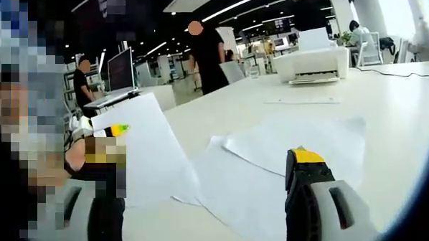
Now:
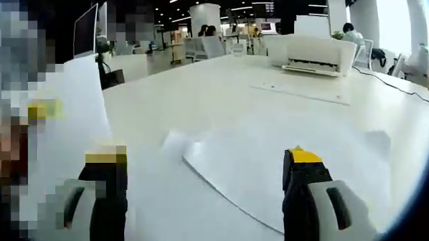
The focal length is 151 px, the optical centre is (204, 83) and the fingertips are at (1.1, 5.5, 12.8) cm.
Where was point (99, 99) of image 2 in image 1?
[162, 119]
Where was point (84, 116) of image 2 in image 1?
[152, 130]
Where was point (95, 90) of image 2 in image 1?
[157, 113]
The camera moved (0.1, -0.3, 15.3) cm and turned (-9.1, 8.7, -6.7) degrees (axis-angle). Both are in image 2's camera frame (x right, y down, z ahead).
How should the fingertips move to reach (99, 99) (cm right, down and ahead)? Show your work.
In image 1: (162, 119)
Lens distortion: too large to triangulate
Depth: about 19.4 cm
Right of the camera: about -16.6 cm
Down from the camera: about 2.6 cm
Offset = (right, down, depth) - fingertips = (-16.6, 2.6, 19.4) - (1.1, 5.5, 12.8) = (-17.7, -2.9, 6.6) cm
Would the fingertips close on that exact spot? no
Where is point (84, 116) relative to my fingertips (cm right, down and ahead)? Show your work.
In image 1: (152, 130)
Lens distortion: too large to triangulate
Depth: about 17.1 cm
Right of the camera: about -18.3 cm
Down from the camera: about 5.1 cm
Offset = (right, down, depth) - fingertips = (-18.3, 5.1, 17.1) - (1.1, 5.5, 12.8) = (-19.4, -0.4, 4.3) cm
Would the fingertips close on that exact spot? no
